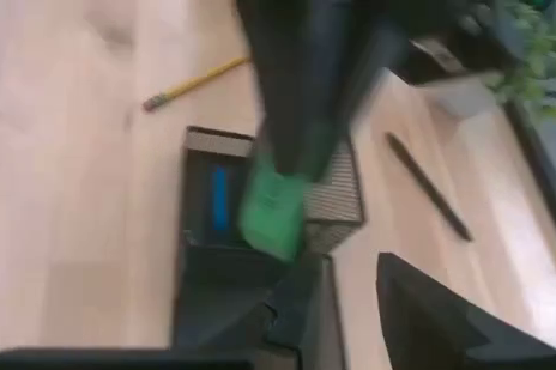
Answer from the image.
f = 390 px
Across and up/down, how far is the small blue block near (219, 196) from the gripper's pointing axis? 0.081 meters left / 0.037 meters down
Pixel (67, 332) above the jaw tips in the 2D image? no
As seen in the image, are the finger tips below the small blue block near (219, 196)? yes
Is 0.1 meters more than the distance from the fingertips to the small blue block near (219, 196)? no
